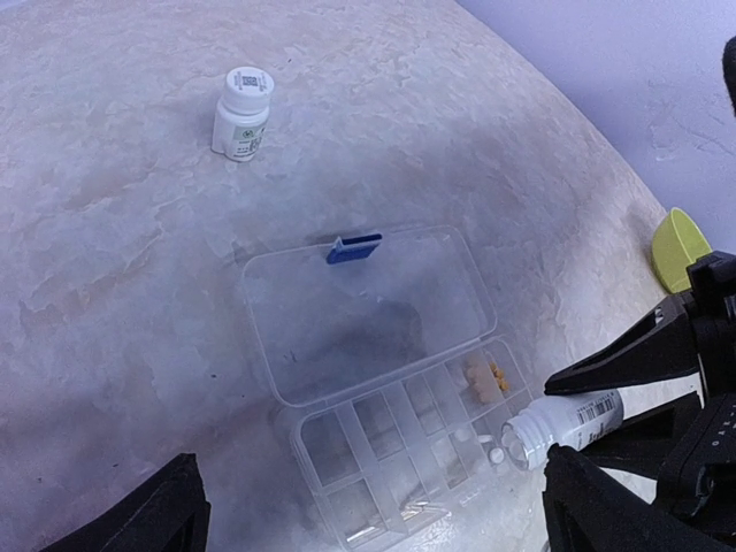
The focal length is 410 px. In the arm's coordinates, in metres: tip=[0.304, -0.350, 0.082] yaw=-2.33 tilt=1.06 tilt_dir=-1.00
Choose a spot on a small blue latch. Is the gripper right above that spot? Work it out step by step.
Small blue latch: pixel (353, 247)
Spot straight below the gripper: (305, 487)
Error right in the picture ≈ 0.016 m
Error up in the picture ≈ 0.115 m
Picture right, in the arm's axes = (cos(yaw), sin(yaw)) = (cos(-2.33), sin(-2.33)) = (-0.688, -0.725)
Picture up, in the arm's axes = (-sin(yaw), cos(yaw)) = (0.725, -0.688)
Move = error right * picture right + error up * picture up = 0.016 * (-0.688, -0.725) + 0.115 * (0.725, -0.688) = (0.072, -0.091) m
Target = tip + move = (0.304, -0.350) + (0.072, -0.091) = (0.376, -0.441) m
Length of the move = sqrt(0.072^2 + (-0.091)^2) = 0.116 m
Lined up (within 0.02 m)? 0.116 >= 0.02, so no
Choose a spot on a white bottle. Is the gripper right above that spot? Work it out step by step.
White bottle: pixel (242, 115)
Spot straight below the gripper: (305, 487)
Error right in the picture ≈ -0.054 m
Error up in the picture ≈ 0.165 m
Picture right, in the arm's axes = (cos(yaw), sin(yaw)) = (cos(-2.33), sin(-2.33)) = (-0.688, -0.725)
Picture up, in the arm's axes = (-sin(yaw), cos(yaw)) = (0.725, -0.688)
Move = error right * picture right + error up * picture up = -0.054 * (-0.688, -0.725) + 0.165 * (0.725, -0.688) = (0.157, -0.074) m
Target = tip + move = (0.304, -0.350) + (0.157, -0.074) = (0.461, -0.424) m
Length of the move = sqrt(0.157^2 + (-0.074)^2) = 0.174 m
Lined up (within 0.02 m)? 0.174 >= 0.02, so no
